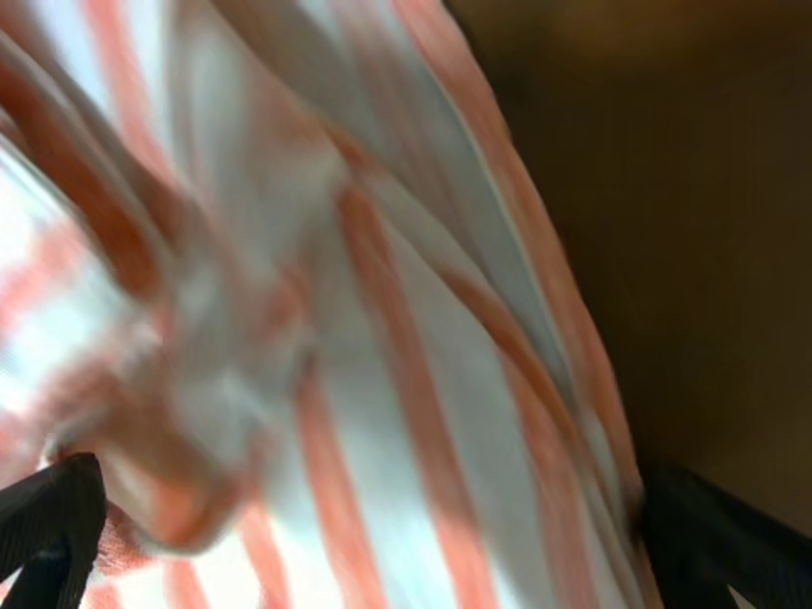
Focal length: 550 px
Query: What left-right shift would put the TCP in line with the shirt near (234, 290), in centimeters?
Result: left: 2.5
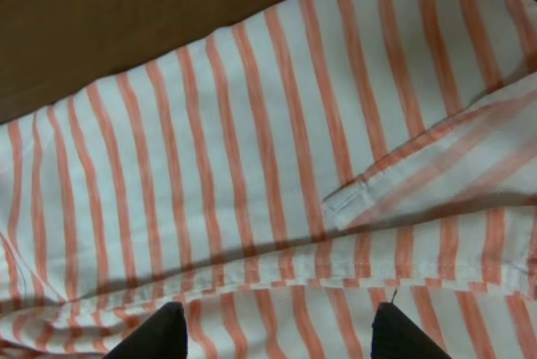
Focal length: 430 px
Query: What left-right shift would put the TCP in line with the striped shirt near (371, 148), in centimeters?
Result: right: 5.0
